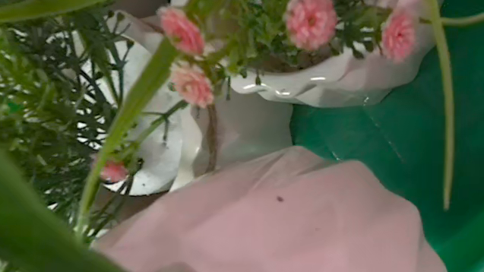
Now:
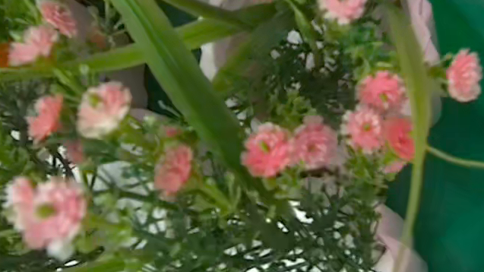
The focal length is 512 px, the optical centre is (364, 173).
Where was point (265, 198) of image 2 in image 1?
moved
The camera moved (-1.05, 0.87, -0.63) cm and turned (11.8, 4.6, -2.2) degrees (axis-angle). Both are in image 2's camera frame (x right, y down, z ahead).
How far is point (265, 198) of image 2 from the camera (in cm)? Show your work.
In image 1: it moved, so can't triangulate
Depth ≈ 11.6 cm
